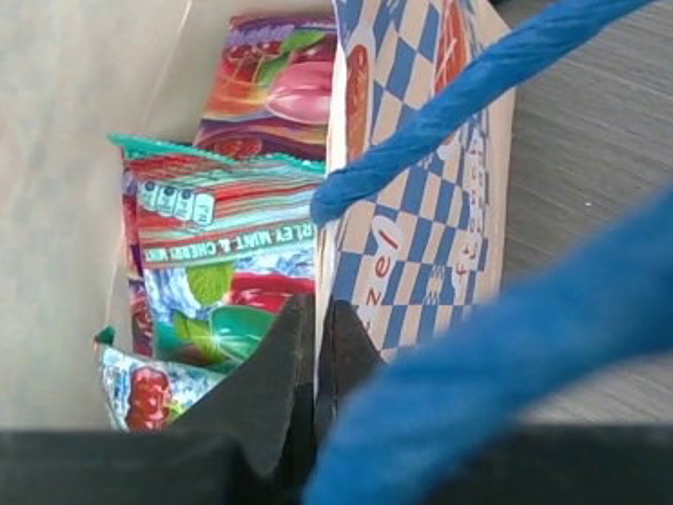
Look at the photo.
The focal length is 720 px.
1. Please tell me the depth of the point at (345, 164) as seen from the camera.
13.3 cm
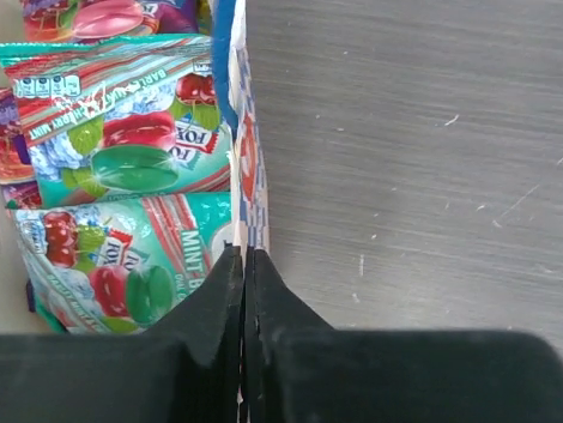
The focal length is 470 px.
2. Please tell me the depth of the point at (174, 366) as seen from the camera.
4.0 cm
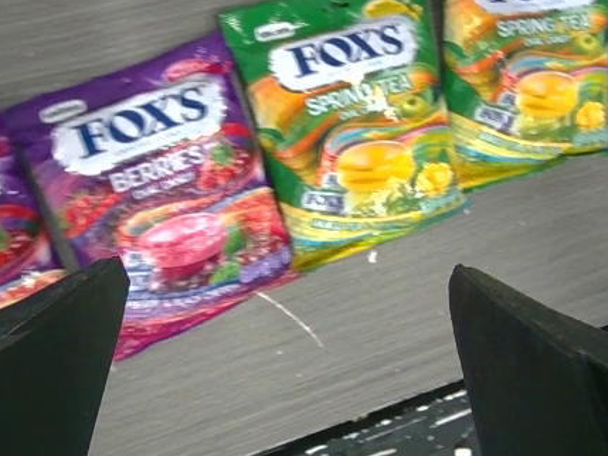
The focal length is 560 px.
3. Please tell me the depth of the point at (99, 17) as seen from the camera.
31.8 cm
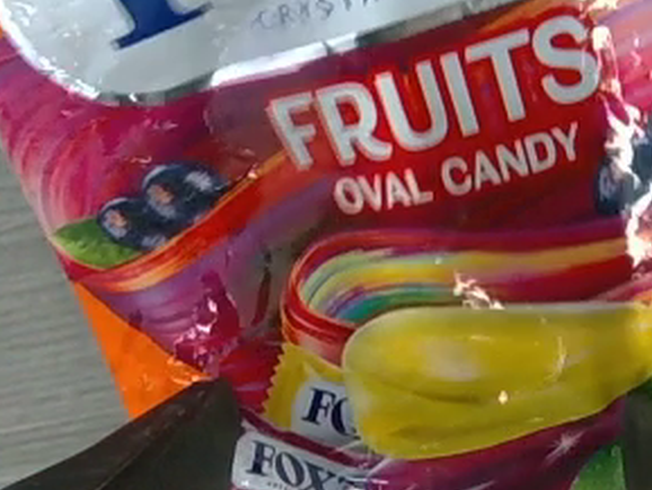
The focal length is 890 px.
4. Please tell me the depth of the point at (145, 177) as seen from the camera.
12.2 cm
